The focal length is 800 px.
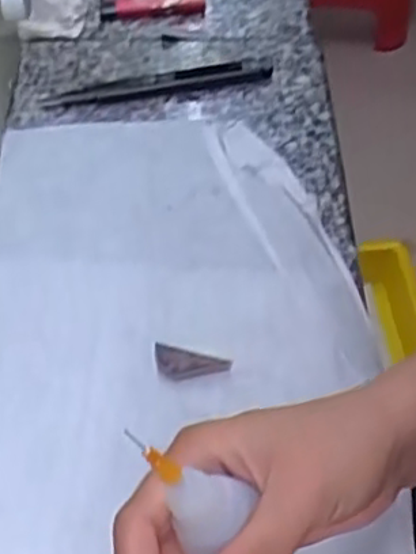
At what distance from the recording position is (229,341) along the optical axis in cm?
41.3

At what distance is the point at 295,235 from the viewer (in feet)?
1.564

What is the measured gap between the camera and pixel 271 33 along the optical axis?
2.093ft

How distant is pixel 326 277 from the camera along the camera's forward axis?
1.475 ft

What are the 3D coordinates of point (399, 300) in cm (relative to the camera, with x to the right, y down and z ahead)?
(36.0, 4.7, 152.4)

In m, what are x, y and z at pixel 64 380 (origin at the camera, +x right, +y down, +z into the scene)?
(-0.072, 0.052, 0.397)

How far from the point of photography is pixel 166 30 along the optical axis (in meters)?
0.633

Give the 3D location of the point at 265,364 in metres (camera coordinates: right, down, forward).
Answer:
(0.029, 0.045, 0.408)

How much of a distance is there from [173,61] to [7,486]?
0.349 metres

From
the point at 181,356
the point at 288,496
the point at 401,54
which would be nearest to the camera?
the point at 288,496

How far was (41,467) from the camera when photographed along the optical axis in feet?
1.205

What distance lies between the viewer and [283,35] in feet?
2.079

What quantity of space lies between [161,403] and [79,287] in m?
0.084

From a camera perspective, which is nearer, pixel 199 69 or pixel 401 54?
pixel 199 69

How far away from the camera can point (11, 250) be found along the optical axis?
1.460ft

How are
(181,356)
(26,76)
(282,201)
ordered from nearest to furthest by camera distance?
(181,356) → (282,201) → (26,76)

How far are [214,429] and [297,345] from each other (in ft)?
0.487

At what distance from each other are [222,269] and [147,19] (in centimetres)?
27.3

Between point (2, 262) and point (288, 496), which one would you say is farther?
point (2, 262)

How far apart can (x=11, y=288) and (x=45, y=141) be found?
5.18 inches

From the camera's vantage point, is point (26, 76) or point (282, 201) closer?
point (282, 201)

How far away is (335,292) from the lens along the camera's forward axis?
0.442 m

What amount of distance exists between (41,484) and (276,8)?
457mm
